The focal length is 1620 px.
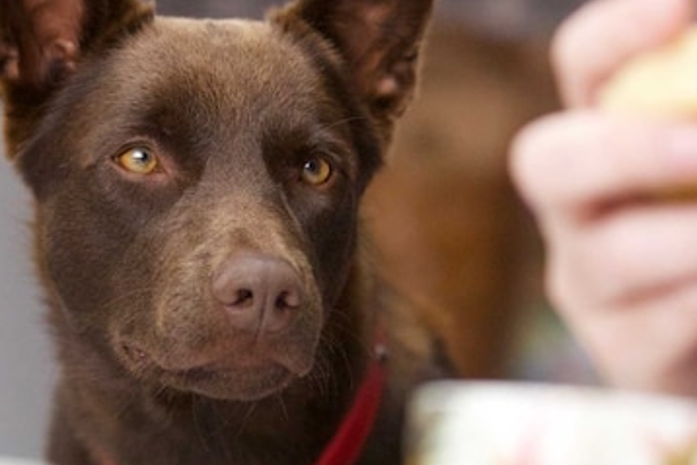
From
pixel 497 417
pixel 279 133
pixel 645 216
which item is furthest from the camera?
pixel 279 133

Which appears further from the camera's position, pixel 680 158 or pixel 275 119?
pixel 275 119

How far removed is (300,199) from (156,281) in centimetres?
7

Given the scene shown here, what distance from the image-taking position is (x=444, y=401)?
0.44m

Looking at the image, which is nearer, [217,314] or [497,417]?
[497,417]

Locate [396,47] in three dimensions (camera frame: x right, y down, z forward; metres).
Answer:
(0.02, -0.07, 0.62)

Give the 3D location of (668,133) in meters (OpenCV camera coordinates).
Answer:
(0.10, -0.03, 0.50)

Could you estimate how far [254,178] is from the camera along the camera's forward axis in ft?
2.13

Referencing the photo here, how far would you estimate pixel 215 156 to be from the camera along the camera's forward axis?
0.66m

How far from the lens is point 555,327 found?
1.53m

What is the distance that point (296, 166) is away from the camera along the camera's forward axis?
0.66 m

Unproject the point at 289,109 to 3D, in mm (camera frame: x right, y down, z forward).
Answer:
(-24, -49, 652)

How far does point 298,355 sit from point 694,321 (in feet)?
0.47

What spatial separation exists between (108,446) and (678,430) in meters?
0.26

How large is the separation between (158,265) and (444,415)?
9.9 inches

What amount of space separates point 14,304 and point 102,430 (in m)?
0.11

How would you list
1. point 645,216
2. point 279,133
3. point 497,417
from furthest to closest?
point 279,133
point 645,216
point 497,417

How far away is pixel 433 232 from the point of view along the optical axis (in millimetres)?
1166

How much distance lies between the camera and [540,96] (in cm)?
249

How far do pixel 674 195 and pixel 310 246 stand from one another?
17 cm

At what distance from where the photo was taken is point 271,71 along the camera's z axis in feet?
2.08

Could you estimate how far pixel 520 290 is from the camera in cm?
131

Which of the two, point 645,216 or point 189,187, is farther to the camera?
point 189,187
